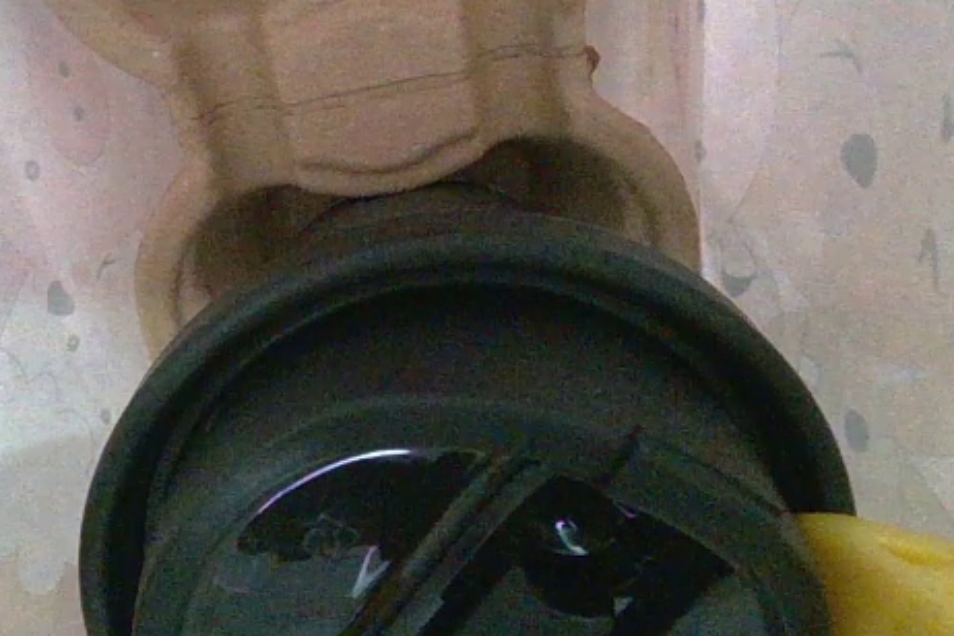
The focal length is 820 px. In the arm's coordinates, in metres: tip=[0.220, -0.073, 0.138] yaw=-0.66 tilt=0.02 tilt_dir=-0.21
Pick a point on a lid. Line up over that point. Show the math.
Lid: at (455, 490)
Going straight down, the gripper lands at: (376, 559)
Gap right in the image ≈ 0.007 m
Gap up in the image ≈ 0.022 m
Image right, in the arm's axes = (cos(yaw), sin(yaw)) = (cos(-0.66), sin(-0.66)) = (0.790, -0.613)
Image up, in the arm's axes = (-sin(yaw), cos(yaw)) = (0.613, 0.790)
Move = gap right * image right + gap up * image up = 0.007 * (0.790, -0.613) + 0.022 * (0.613, 0.790) = (0.019, 0.013) m
Target = tip + move = (0.220, -0.073) + (0.019, 0.013) = (0.239, -0.060) m
Length of the move = sqrt(0.019^2 + 0.013^2) = 0.023 m
Lined up before the move (within 0.02 m)? 0.023 >= 0.02, so no
